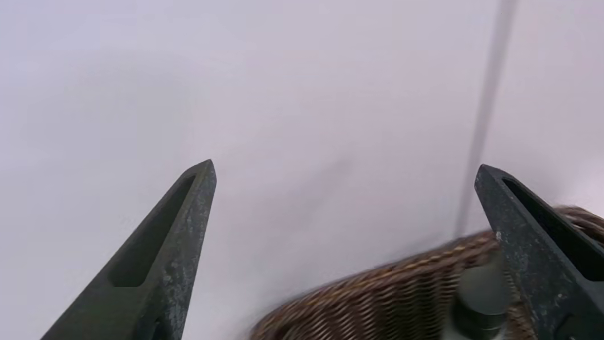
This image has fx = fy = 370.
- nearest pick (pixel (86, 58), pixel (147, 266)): pixel (147, 266)
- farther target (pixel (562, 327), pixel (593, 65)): pixel (593, 65)
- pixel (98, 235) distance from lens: 190 millimeters
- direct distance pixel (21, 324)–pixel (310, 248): 176 millimeters
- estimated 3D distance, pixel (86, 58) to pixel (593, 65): 257 millimeters
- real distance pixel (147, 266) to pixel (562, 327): 93 millimeters
